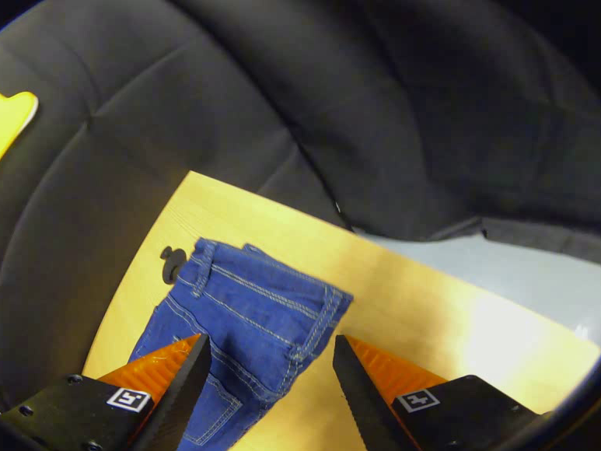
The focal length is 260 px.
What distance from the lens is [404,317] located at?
13.2cm

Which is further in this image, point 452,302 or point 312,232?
point 312,232

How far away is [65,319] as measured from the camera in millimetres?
272

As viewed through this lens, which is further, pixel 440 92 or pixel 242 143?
pixel 242 143

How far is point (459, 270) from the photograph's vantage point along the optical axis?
62.8 cm

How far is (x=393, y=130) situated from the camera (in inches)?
15.45

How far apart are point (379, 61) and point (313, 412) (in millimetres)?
456

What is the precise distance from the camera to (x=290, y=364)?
142mm

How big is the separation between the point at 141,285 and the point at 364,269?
13.77 inches

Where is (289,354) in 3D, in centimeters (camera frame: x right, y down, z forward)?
(-0.5, 9.6, 14.4)

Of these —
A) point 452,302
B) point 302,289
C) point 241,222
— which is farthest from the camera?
point 241,222

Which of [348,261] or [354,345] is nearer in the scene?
[354,345]

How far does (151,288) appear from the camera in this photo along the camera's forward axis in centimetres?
31.3

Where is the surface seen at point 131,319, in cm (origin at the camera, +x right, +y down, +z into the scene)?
(-26.5, 17.2, 30.4)

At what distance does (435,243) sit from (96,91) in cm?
89.4

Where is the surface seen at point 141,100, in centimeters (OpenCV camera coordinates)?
(-23.2, -22.4, 27.9)

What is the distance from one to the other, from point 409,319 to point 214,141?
42.3 cm

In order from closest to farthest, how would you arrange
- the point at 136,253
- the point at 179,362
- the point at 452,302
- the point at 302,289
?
the point at 179,362 < the point at 452,302 < the point at 302,289 < the point at 136,253

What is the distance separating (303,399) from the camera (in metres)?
0.129

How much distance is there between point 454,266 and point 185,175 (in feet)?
2.455

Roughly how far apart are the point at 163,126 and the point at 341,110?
302 millimetres

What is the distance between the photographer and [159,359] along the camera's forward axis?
3.55 inches

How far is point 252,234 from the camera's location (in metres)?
0.240
